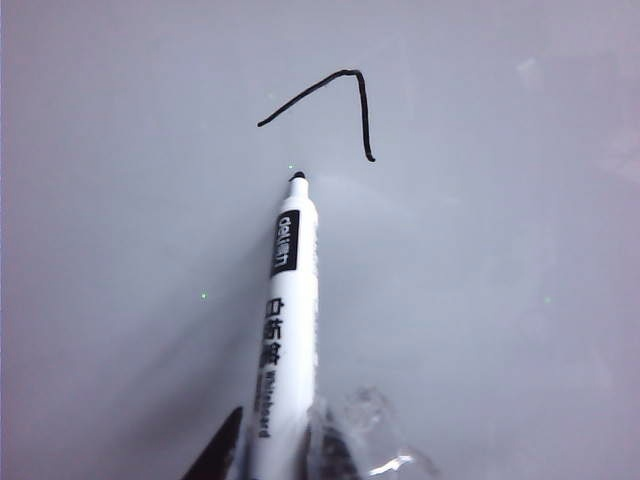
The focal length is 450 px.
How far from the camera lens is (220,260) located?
198mm

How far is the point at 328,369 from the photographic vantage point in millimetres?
198

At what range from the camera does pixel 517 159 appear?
158mm

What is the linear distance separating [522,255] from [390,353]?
0.07 metres

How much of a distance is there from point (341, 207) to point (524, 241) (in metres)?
0.07

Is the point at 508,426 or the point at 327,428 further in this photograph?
the point at 508,426

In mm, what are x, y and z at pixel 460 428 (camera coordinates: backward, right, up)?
(-191, 56, -79)

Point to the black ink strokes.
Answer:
(362, 95)

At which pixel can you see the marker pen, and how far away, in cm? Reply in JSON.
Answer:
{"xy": [285, 331], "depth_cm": 11.5}

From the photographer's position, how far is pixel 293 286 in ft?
0.41

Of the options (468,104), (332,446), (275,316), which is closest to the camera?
(332,446)

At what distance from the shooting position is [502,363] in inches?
7.04

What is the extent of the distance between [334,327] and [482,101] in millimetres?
105

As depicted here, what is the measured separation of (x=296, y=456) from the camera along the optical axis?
3.73 inches

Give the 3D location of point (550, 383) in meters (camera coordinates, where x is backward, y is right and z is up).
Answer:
(-0.177, 0.087, -0.056)

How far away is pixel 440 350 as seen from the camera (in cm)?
18.3

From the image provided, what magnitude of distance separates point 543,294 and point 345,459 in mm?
117

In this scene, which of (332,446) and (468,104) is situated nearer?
(332,446)

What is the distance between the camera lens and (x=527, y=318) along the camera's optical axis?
17.2 centimetres
